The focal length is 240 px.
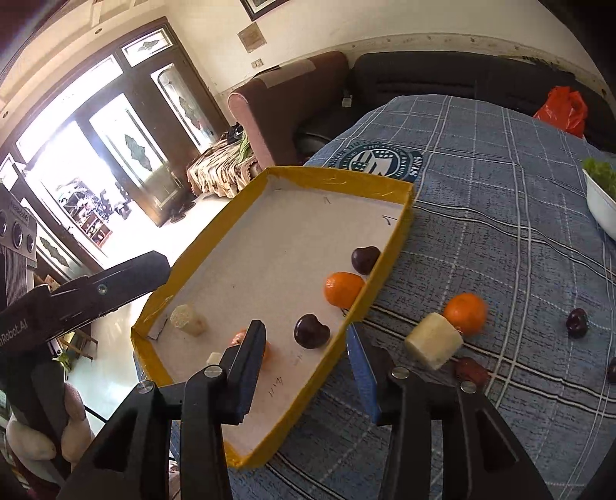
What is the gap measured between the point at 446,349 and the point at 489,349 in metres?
0.05

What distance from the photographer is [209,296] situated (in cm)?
27.3

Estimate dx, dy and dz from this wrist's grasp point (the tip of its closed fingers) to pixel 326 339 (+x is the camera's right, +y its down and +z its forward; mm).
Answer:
(17, 24, 59)

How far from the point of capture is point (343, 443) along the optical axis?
0.459ft

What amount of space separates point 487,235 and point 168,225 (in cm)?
295.2

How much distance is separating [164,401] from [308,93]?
1570mm

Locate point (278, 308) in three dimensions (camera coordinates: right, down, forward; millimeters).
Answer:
(-26, 43, 234)

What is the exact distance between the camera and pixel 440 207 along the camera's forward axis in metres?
0.24

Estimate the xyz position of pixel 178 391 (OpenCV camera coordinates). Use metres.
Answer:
(-0.044, 0.044, 0.066)

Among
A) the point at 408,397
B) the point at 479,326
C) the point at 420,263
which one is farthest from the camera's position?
the point at 420,263

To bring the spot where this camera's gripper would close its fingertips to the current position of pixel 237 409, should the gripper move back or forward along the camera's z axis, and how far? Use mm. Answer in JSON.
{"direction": "back", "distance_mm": 68}

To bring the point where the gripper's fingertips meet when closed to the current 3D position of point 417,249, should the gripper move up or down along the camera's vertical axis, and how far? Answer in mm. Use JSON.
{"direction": "up", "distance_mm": 52}

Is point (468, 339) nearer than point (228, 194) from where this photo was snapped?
Yes

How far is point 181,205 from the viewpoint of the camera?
8.741ft

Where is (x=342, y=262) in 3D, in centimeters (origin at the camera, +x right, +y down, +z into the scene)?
(3.9, -0.3, 24.2)

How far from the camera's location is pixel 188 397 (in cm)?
6.0

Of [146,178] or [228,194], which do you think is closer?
[228,194]

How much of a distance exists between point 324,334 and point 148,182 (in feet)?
10.08

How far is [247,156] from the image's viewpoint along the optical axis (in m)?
1.60

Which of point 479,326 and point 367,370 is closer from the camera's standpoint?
point 367,370

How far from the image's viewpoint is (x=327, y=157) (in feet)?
1.26

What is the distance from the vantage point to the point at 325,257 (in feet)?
0.83

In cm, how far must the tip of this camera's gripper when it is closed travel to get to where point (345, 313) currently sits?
8.0

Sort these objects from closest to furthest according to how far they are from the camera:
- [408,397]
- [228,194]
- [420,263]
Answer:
[408,397], [420,263], [228,194]

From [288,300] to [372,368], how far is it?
161 mm

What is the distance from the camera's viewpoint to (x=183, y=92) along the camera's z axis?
2.11m
